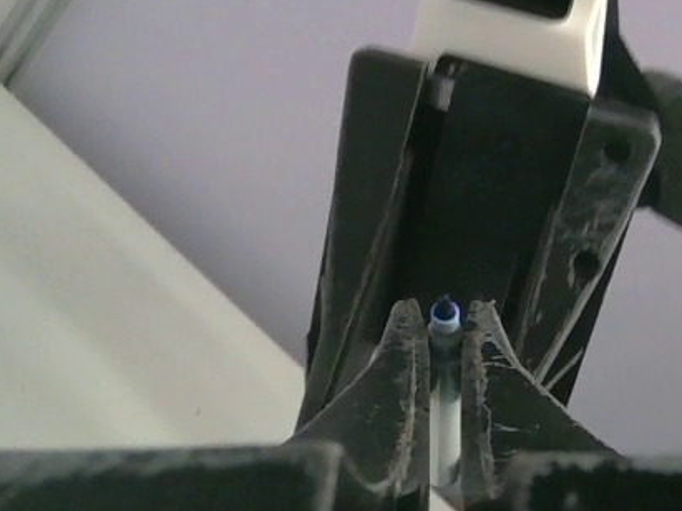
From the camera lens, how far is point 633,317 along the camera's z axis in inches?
26.67

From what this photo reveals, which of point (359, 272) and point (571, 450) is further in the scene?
point (359, 272)

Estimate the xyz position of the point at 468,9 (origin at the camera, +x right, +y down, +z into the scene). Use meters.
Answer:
(0.039, -0.076, 0.213)

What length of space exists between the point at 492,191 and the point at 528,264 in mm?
25

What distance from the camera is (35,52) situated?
865 millimetres

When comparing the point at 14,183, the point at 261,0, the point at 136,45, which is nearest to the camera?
the point at 14,183

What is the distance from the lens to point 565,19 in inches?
7.75

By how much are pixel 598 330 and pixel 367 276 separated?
1.846 ft

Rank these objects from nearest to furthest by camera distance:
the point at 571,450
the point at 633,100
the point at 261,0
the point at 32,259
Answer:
1. the point at 571,450
2. the point at 633,100
3. the point at 32,259
4. the point at 261,0

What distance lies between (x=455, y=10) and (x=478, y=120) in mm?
38

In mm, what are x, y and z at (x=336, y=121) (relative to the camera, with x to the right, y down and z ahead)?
(-3, -141, 759)

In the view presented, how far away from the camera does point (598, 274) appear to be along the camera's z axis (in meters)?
0.186

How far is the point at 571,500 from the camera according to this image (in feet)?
0.105

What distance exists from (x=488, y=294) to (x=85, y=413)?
389 mm

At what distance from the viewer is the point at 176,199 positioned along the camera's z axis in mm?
831

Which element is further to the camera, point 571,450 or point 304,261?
point 304,261

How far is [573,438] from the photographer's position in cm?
7.9

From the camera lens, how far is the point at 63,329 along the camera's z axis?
578mm

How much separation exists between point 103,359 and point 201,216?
27.5 cm

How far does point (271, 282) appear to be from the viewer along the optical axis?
0.805 m

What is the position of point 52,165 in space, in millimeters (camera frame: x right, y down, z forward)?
(-284, -91, 765)

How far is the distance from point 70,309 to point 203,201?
0.813 feet
